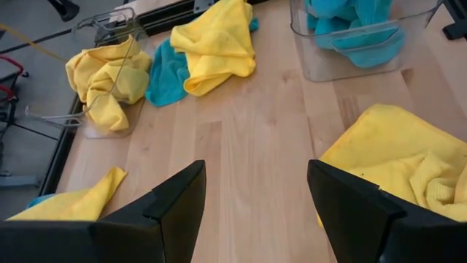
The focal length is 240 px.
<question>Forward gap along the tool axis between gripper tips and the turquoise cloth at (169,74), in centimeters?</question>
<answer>39.7 cm.</answer>
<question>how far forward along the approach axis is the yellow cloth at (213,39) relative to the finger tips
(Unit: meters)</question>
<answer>0.352 m.</answer>
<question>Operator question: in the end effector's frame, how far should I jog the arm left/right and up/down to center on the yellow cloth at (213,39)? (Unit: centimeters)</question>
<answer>5.0 cm to the left, 6.9 cm up.</answer>
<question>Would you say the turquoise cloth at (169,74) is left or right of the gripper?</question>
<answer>Left.</answer>
